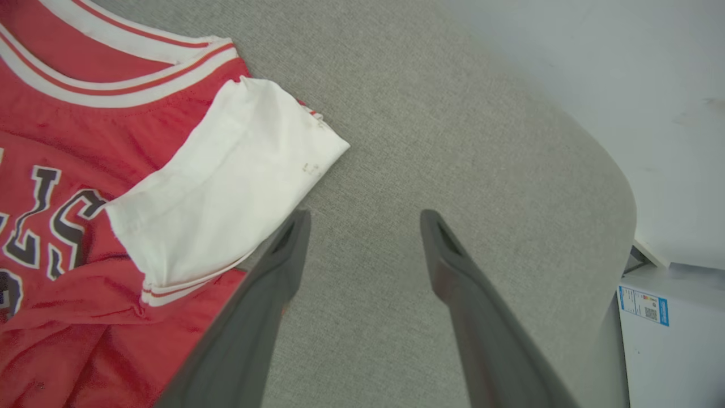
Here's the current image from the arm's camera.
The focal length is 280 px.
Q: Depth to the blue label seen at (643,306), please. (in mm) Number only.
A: 681
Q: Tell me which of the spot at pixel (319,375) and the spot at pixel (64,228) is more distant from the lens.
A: spot at pixel (319,375)
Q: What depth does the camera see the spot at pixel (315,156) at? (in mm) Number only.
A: 186
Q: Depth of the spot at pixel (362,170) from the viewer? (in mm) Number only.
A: 219
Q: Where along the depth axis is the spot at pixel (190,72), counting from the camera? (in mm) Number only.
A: 185
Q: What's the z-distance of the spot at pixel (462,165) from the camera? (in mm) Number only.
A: 243
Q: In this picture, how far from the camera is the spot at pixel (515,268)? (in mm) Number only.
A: 256
